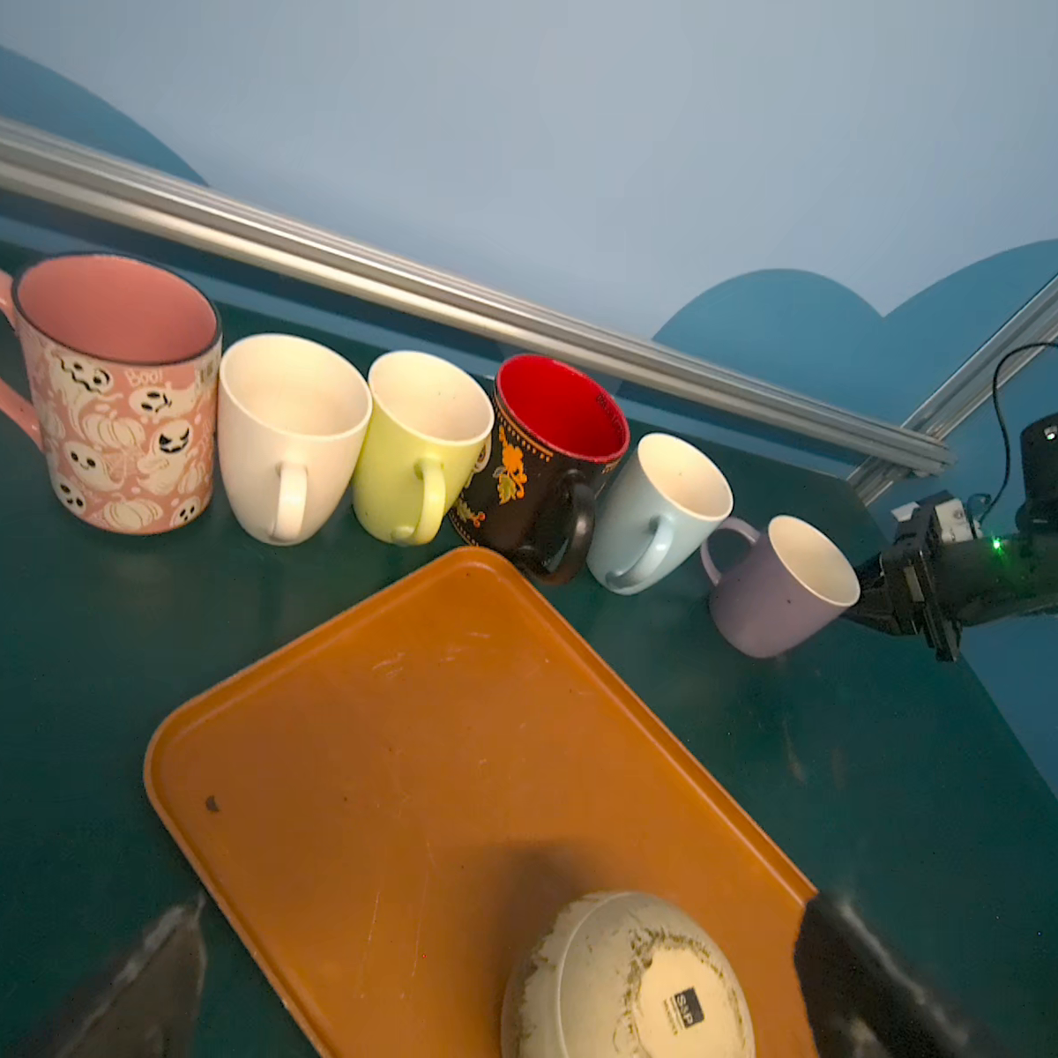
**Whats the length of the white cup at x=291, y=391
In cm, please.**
12.0 cm

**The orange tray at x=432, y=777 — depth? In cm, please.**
33.5 cm

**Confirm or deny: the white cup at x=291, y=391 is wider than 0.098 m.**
no

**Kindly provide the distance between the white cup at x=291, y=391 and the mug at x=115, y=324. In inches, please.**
3.5 in

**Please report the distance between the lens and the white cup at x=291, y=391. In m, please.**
0.345 m

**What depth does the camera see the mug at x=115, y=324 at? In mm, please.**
305 mm

